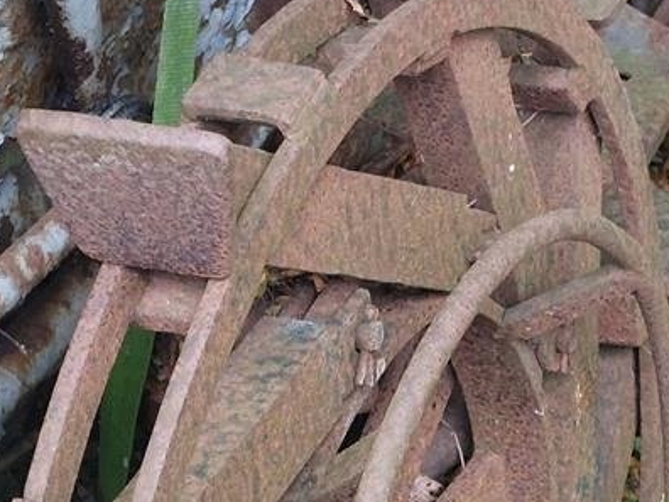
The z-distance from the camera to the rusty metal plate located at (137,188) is 1.68 metres.
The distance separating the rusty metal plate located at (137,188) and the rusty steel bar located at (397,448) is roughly 0.28 metres.
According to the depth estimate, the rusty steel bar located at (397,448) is 1.80 metres from the camera.
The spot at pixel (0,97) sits 2.03 metres from the camera.
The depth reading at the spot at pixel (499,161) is 2.05 metres.
